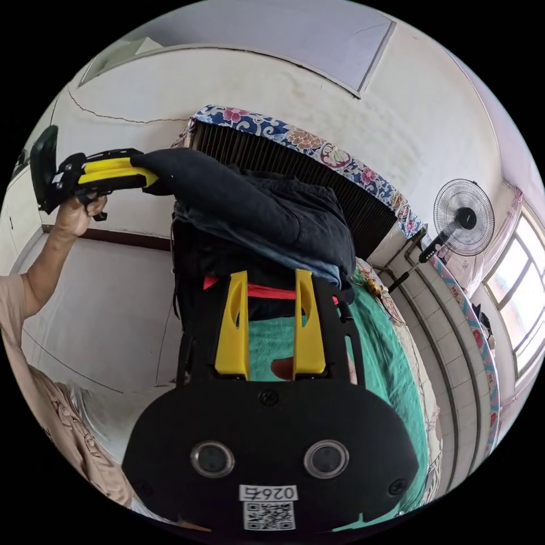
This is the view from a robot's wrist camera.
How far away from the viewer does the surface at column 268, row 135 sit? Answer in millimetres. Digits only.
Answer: 478
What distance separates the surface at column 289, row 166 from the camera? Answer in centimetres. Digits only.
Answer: 58.6
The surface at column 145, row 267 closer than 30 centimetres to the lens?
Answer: no
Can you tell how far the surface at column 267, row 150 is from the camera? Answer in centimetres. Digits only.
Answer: 52.9
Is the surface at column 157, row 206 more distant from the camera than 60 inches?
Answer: no
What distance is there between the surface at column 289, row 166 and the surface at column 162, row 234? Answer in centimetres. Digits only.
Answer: 86.3
